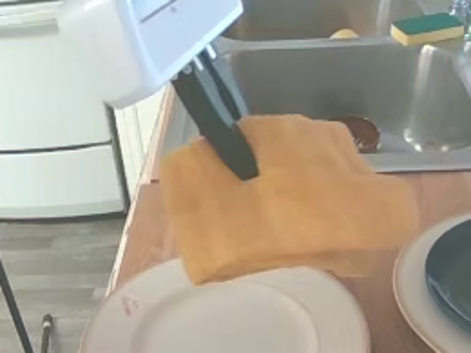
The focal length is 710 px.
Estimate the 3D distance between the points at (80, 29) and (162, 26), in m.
0.058
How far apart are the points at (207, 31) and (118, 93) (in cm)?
10.8
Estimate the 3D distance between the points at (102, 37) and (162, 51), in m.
0.043
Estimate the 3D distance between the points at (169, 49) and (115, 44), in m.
0.048
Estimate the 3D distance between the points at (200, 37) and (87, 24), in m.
0.100
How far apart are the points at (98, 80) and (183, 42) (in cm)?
7.2
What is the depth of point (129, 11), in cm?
42.0
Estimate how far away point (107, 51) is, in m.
0.416
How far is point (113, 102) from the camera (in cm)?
43.3
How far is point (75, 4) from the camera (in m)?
0.419
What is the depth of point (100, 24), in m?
0.412
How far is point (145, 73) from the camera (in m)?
0.417
